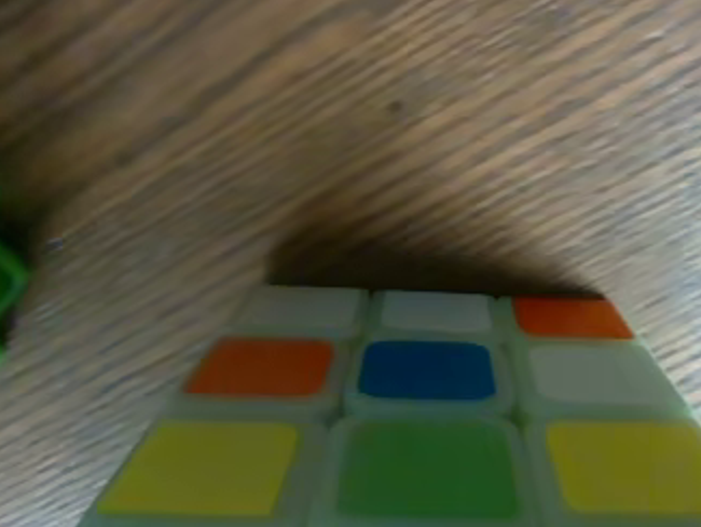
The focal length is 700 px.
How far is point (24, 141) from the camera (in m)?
0.108
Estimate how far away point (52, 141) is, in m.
0.108
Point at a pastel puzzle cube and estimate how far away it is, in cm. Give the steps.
Position in the image: (423, 512)
Edge pixels: (313, 517), (535, 517)
Span in pixels = 535 - 313 = 222 px
Actual span ≈ 1.9 cm
Depth = focal length * actual span / span in pixels = 700 * 1.9 / 222 = 6.0 cm
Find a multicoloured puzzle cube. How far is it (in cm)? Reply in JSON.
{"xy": [337, 487], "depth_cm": 6.2}
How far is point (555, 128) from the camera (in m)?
0.102
